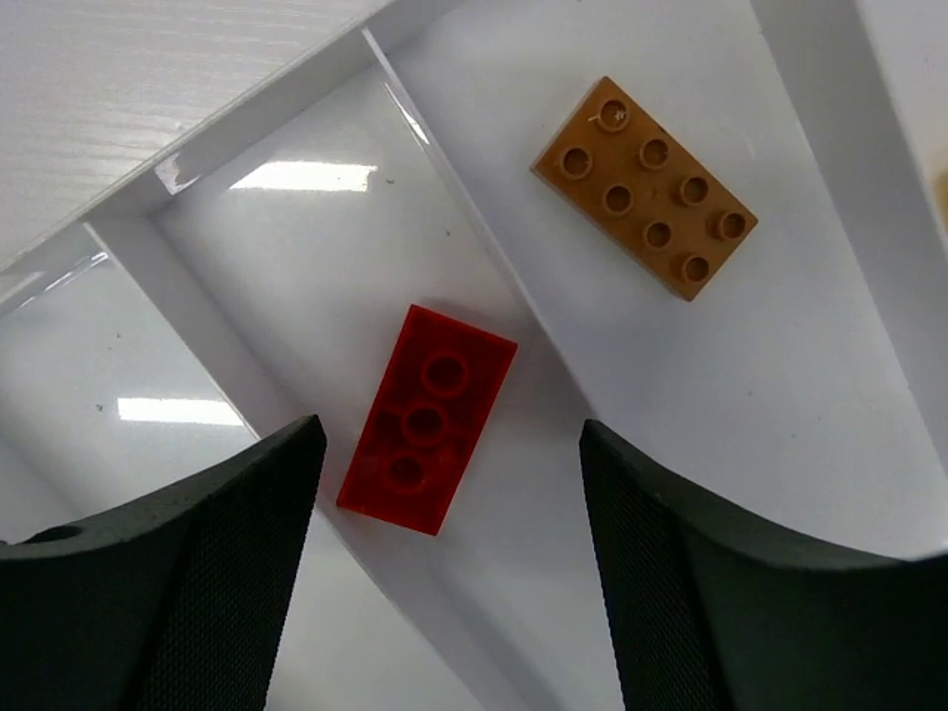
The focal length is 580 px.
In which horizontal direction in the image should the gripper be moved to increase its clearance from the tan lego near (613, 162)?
left
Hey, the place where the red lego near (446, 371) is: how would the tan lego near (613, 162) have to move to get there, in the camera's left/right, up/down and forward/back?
left 4.6 centimeters, down 5.7 centimeters and forward 0.2 centimeters
